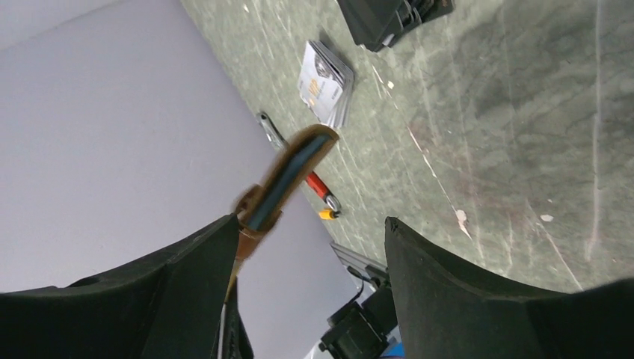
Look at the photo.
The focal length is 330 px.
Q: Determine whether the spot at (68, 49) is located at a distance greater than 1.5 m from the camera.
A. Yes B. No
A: B.
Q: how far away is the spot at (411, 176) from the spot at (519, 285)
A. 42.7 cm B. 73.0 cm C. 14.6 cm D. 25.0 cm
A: D.
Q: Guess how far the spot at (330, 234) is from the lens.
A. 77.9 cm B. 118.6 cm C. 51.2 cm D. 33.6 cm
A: A.
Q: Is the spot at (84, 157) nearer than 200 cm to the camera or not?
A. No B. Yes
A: B.
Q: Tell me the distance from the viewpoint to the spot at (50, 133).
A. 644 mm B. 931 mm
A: A.
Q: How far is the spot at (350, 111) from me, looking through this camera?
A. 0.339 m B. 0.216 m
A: A.
